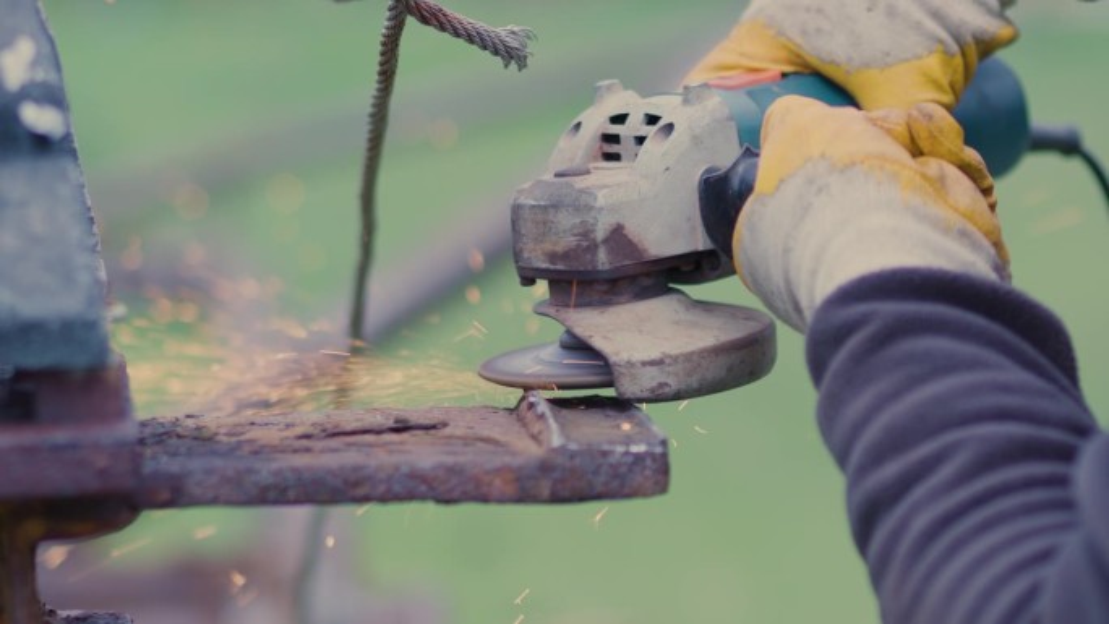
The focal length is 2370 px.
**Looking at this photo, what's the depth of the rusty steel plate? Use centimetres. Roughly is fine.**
The rusty steel plate sits about 87 cm away.

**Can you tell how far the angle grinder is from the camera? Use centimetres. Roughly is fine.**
The camera is 104 cm from the angle grinder.

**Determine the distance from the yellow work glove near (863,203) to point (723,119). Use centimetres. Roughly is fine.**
Straight line: 18 cm.

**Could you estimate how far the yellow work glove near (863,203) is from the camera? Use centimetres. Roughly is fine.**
Estimated at 89 cm.

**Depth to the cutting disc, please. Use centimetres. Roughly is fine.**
It's 103 cm away.

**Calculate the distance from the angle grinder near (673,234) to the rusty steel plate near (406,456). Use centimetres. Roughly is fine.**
Close to 22 cm.

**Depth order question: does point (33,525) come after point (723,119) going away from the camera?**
no

